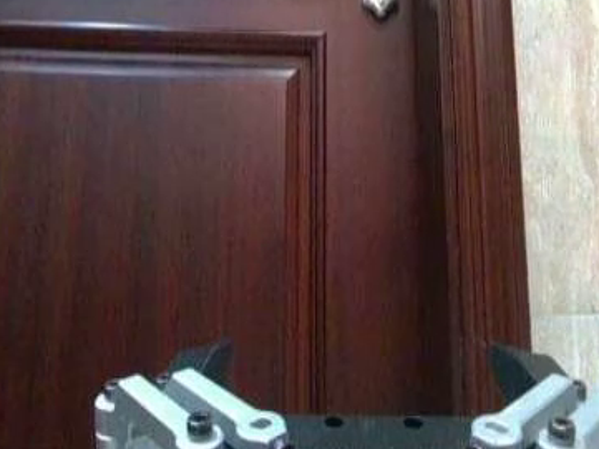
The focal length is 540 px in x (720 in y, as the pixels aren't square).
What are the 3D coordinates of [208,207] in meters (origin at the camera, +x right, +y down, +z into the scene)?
(-0.104, -0.015, 0.635)

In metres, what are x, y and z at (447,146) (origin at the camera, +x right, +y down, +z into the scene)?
(0.156, -0.062, 0.559)

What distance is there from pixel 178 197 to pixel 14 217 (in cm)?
17.8

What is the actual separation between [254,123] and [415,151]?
194 millimetres

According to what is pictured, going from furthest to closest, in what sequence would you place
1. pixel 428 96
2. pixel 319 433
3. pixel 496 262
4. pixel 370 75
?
pixel 370 75 > pixel 428 96 > pixel 496 262 > pixel 319 433

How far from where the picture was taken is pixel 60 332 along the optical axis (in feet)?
2.015

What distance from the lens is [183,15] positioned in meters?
0.653

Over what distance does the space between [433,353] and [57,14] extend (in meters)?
0.520

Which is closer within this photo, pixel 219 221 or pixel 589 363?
pixel 589 363

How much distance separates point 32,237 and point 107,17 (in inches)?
8.16

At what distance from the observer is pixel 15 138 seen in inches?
24.83

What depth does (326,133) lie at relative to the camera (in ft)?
2.128

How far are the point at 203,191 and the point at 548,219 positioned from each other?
379mm

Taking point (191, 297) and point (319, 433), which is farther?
point (191, 297)

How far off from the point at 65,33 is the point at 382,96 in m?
0.378

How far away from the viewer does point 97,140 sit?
635mm

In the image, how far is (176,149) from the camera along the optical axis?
63.9cm

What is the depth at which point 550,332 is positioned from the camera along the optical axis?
53.4 centimetres

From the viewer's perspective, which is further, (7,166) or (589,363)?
(7,166)

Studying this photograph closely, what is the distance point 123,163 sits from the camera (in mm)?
634

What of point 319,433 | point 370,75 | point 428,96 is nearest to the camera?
point 319,433

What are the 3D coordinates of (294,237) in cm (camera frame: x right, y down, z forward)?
(-0.5, 1.1, 63.6)

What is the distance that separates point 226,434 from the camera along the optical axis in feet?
0.484
